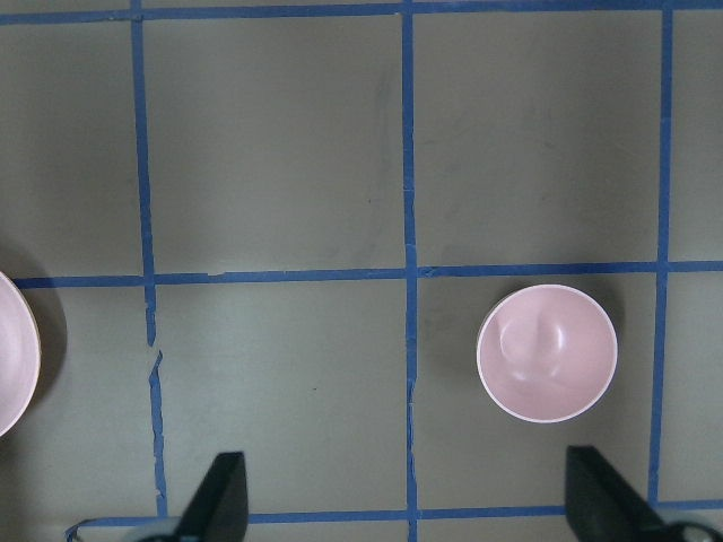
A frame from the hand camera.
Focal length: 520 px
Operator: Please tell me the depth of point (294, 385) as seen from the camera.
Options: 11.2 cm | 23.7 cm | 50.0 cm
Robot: 50.0 cm
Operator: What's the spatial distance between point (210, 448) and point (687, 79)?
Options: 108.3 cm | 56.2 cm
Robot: 56.2 cm
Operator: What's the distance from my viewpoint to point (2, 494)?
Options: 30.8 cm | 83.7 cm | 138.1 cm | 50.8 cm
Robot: 50.8 cm
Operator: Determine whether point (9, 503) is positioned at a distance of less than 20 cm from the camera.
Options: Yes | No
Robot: No
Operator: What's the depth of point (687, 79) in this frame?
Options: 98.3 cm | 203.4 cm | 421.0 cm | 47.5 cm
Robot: 47.5 cm
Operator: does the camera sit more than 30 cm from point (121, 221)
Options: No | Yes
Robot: Yes
